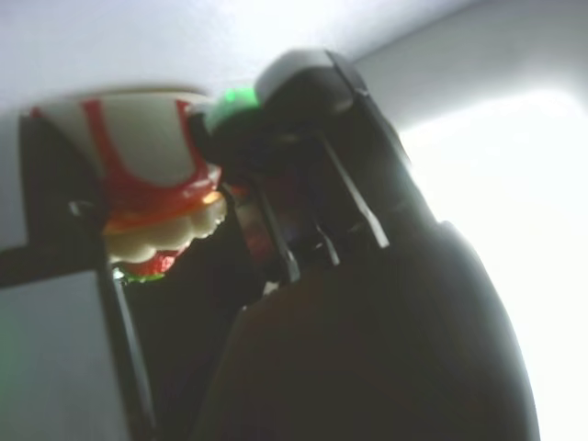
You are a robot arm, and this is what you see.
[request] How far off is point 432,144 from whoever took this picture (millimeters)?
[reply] 365
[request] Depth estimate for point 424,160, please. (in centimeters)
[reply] 37.4
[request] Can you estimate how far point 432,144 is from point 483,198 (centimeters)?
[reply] 8.7
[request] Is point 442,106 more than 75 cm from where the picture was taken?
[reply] Nope
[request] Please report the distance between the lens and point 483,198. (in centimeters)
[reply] 34.5
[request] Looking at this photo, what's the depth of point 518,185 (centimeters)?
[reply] 32.0
